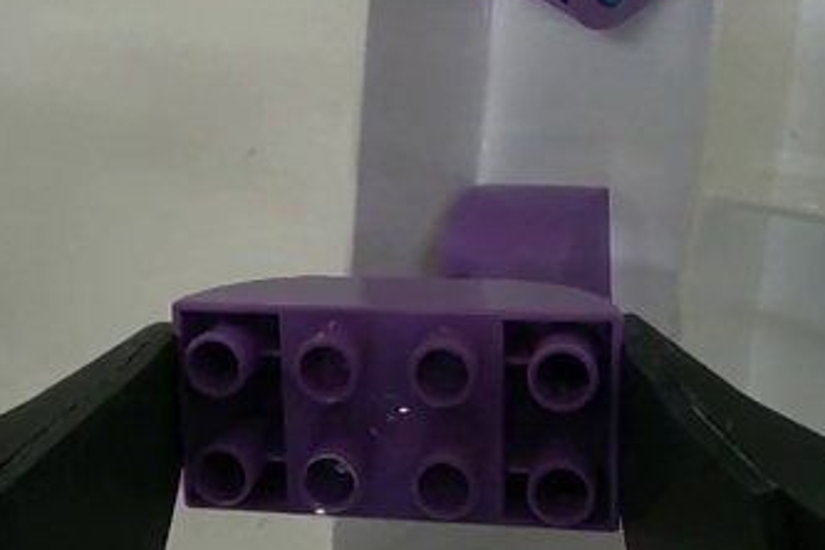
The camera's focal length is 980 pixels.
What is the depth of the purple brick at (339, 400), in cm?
13.9
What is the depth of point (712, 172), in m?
0.15
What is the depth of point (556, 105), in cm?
20.6
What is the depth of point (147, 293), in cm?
30.9
